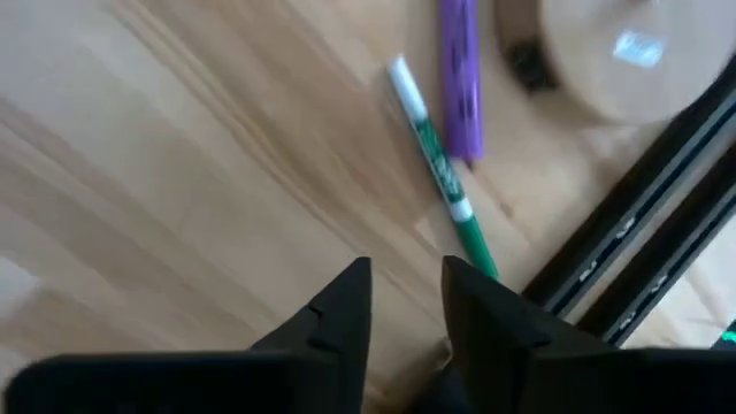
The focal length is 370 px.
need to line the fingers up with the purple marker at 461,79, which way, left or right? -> Right.
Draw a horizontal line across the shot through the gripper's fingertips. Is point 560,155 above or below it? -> Above.
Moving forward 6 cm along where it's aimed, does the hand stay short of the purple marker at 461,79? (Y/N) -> Y.
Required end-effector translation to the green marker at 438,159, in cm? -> Right 2.3 cm; up 1.0 cm; forward 9.9 cm.
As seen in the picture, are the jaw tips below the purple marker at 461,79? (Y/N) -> Y.
